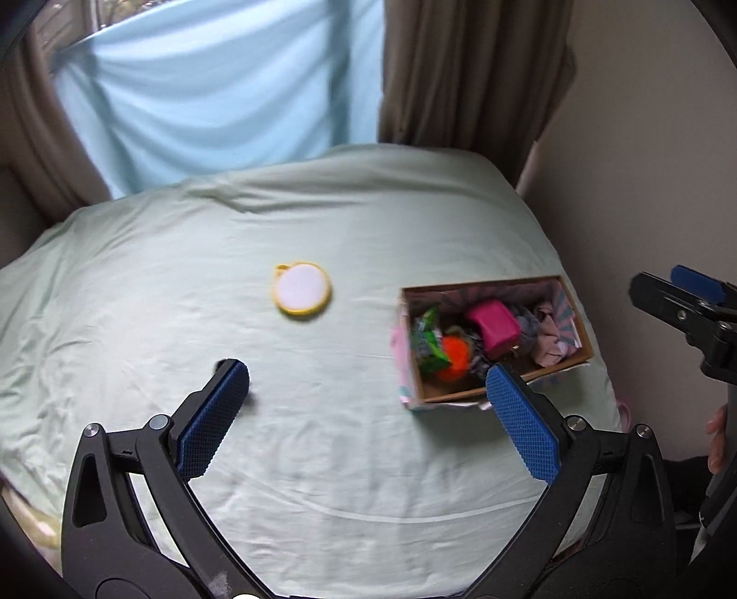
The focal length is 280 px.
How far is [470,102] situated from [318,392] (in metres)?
0.83

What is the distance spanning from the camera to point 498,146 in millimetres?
747

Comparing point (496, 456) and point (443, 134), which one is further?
point (443, 134)

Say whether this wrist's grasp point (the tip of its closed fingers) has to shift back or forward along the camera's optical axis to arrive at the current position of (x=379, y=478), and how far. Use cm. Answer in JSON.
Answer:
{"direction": "forward", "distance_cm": 24.1}

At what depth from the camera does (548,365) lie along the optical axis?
419 mm

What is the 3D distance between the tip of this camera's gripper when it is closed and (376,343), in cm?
38.0

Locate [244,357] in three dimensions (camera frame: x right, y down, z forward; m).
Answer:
(-0.226, 0.114, 0.479)

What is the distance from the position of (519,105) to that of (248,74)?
828mm

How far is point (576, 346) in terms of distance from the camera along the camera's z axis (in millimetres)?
368

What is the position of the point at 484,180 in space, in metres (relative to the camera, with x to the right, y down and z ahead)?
(0.358, -0.352, 0.749)

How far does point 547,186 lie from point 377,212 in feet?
1.92

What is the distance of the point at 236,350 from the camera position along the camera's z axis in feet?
1.59

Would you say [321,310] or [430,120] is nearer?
[321,310]

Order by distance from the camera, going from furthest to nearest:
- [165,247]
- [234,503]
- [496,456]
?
1. [165,247]
2. [496,456]
3. [234,503]

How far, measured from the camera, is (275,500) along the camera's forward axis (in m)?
0.34

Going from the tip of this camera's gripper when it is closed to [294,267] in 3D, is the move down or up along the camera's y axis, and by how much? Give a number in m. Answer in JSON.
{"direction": "up", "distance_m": 0.095}

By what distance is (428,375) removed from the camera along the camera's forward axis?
43.6 centimetres

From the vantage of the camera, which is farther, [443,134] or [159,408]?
[443,134]

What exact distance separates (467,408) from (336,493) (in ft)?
0.85

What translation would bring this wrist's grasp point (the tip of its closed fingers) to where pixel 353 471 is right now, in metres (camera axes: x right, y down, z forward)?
(-0.021, 0.239, 0.248)

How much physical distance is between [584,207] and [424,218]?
0.49 m

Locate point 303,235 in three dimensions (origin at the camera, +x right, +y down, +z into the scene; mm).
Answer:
(-149, -143, 640)

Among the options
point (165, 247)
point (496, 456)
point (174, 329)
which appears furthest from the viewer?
point (165, 247)

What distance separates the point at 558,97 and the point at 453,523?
3.498 feet

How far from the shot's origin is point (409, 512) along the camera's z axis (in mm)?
336

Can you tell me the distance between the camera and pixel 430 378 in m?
0.44

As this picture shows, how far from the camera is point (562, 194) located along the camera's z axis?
2.195 feet
